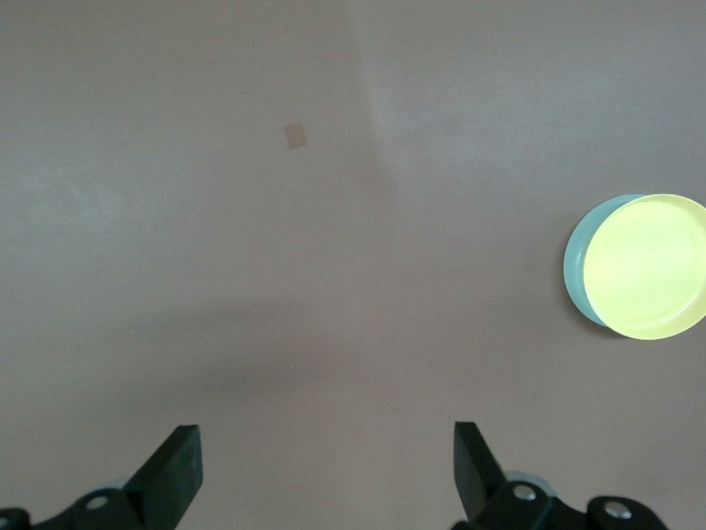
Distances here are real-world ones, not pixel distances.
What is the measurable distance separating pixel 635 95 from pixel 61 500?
96.0cm

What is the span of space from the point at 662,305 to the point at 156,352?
673 mm

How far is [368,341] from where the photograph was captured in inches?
22.86

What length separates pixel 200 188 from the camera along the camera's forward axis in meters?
0.550

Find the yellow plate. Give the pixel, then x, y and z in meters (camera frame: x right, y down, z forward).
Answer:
(648,266), at (0.371, -0.004, 0.540)

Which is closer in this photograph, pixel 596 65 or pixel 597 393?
pixel 596 65

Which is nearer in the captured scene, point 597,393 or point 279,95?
point 279,95

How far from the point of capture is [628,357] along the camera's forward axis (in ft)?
1.922

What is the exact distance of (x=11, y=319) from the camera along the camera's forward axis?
575 mm

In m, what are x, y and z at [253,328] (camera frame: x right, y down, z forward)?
(-0.139, 0.079, 0.577)

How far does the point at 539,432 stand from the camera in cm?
60.1

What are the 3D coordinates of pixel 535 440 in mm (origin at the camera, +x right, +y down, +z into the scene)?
(254, 241, 603)

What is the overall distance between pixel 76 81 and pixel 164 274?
0.862 feet

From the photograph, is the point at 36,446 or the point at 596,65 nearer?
the point at 596,65

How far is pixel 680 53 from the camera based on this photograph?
528mm

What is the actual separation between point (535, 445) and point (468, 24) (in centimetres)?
57.0

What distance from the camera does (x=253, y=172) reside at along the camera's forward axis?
1.797ft

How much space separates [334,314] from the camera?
0.575 metres
